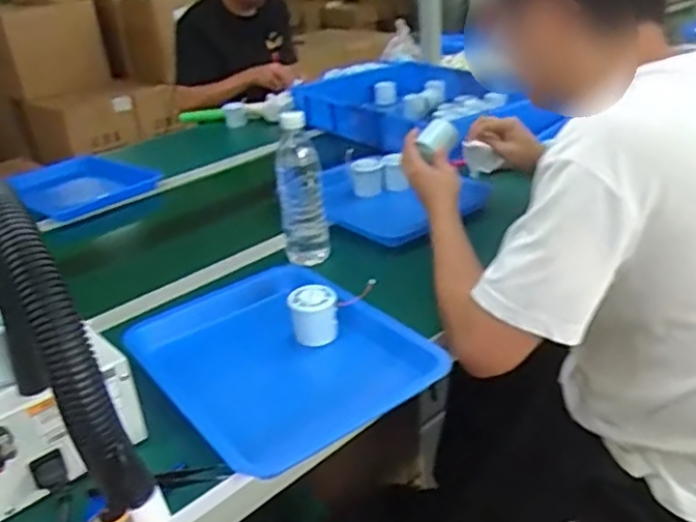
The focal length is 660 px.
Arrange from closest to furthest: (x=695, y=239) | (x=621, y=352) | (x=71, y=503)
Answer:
1. (x=71, y=503)
2. (x=695, y=239)
3. (x=621, y=352)

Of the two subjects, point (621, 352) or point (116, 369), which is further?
point (621, 352)

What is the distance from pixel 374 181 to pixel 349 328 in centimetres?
48.1

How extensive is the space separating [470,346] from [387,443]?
0.747 meters

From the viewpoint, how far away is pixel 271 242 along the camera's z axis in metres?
1.057

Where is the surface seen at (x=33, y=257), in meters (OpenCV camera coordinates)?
(-0.540, -0.006, 1.133)

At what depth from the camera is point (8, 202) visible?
129.6cm

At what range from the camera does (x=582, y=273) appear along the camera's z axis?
679 millimetres

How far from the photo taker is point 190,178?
1.397 meters

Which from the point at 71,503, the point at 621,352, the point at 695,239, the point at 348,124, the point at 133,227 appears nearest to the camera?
the point at 71,503

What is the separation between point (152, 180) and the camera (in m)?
1.339

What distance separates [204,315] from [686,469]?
2.000 feet

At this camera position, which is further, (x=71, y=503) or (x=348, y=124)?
(x=348, y=124)

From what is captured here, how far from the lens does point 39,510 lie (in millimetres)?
602

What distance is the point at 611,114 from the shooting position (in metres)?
0.623

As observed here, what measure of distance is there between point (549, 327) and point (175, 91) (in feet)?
6.938

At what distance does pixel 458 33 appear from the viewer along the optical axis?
1927 mm

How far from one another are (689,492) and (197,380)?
606 millimetres

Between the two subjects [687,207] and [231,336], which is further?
[231,336]

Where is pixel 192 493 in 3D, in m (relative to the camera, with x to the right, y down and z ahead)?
(-0.142, 0.212, 0.600)

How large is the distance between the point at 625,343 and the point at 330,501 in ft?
2.664

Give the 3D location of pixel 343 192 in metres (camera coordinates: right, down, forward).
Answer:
(-0.009, -0.126, 1.203)

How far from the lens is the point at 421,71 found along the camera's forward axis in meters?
1.730
